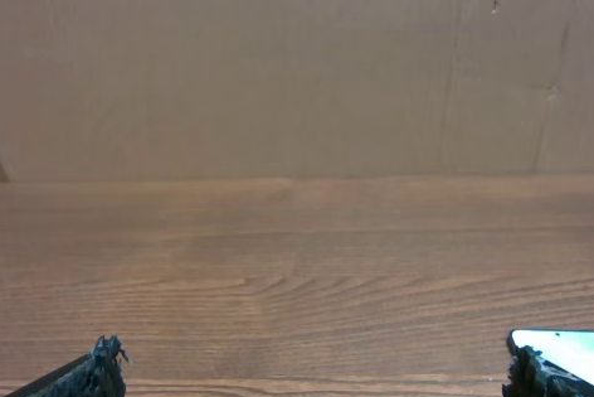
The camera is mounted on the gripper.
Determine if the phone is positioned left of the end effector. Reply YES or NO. NO
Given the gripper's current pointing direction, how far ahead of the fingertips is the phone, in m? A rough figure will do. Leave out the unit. 0.16
